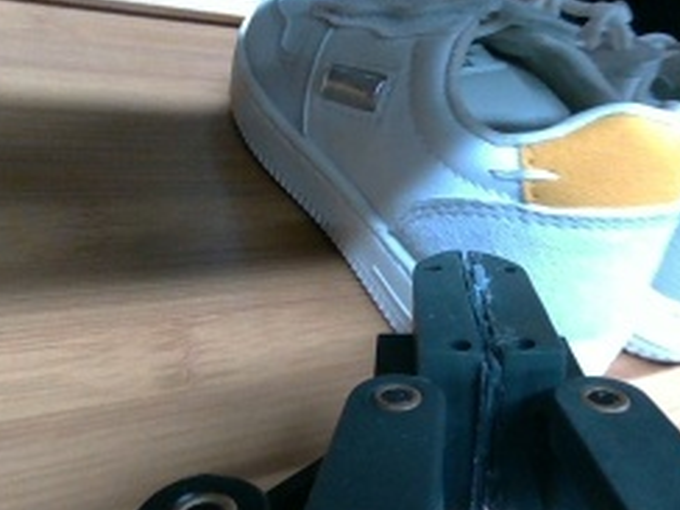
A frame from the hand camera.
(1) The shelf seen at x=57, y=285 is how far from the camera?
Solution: 13.6 cm
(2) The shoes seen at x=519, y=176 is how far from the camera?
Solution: 11.4 cm
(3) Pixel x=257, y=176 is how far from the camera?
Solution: 18.2 cm
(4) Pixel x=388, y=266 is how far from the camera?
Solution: 14.2 cm
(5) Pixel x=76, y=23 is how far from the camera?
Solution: 21.8 cm
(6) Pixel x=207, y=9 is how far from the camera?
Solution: 24.5 cm
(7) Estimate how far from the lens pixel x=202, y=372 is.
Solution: 12.8 cm
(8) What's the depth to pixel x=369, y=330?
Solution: 14.8 cm
